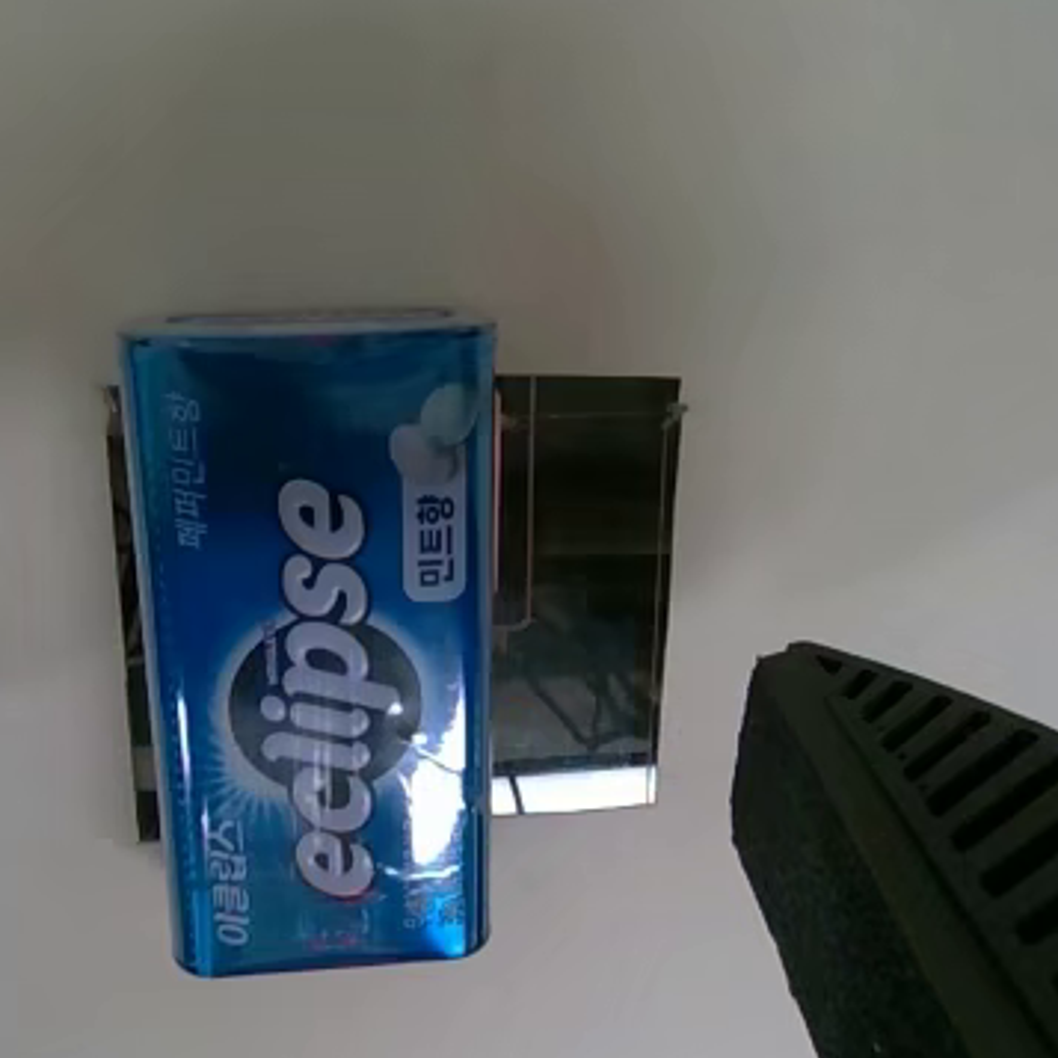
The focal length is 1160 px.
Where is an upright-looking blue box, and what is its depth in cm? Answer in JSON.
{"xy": [309, 451], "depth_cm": 11.9}
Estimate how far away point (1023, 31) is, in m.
0.14
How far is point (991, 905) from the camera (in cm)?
7.8
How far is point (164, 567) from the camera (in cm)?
12.2
